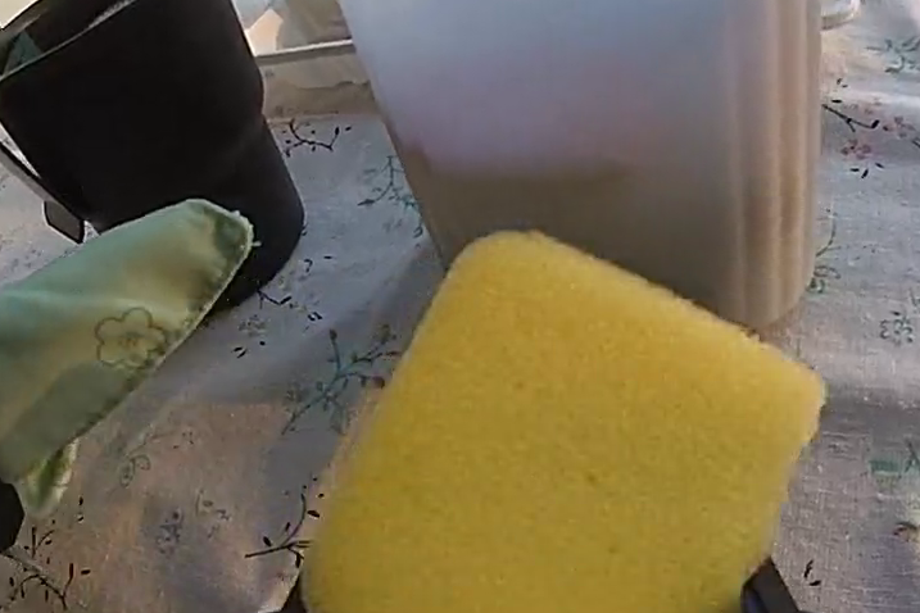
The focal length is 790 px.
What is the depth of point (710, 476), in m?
0.106
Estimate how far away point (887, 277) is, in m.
0.213
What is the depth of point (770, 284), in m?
0.196
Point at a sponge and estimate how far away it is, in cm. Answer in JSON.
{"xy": [556, 498], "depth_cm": 10.2}
